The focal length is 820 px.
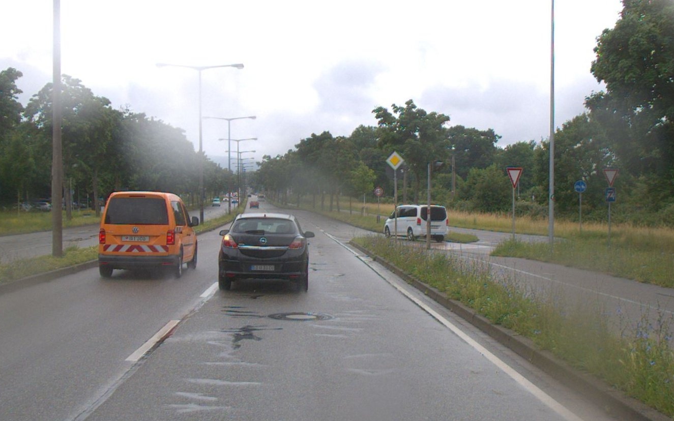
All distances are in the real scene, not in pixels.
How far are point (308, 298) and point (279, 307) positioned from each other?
21.0 inches

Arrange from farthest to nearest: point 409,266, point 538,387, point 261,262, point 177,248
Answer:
point 409,266
point 177,248
point 261,262
point 538,387

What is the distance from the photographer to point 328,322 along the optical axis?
1137 centimetres

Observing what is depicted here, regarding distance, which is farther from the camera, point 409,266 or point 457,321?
point 409,266

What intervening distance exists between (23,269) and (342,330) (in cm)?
845

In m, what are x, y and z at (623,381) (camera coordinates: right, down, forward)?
(2.37, 1.34, 6.81)

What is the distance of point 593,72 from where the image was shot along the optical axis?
3279 cm

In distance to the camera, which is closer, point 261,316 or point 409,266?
point 261,316

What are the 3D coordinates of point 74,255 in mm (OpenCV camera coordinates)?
(-6963, 1141, 21703)

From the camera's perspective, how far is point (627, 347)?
24.1ft

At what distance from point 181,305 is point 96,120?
6128 centimetres

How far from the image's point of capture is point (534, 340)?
911 centimetres

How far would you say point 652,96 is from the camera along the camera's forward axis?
33.0m

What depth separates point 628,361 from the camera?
6.80 metres

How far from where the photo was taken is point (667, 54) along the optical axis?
30.6 meters

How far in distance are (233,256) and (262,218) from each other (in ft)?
3.01

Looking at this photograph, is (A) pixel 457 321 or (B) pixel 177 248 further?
(B) pixel 177 248

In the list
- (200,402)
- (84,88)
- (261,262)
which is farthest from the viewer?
(84,88)

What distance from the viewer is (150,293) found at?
14.4 m

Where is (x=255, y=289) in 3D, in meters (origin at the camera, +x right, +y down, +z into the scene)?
(-1.43, 1.32, 14.42)

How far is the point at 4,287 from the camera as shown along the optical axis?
552 inches

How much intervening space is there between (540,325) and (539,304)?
3.01ft

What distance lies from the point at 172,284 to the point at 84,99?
58059 millimetres
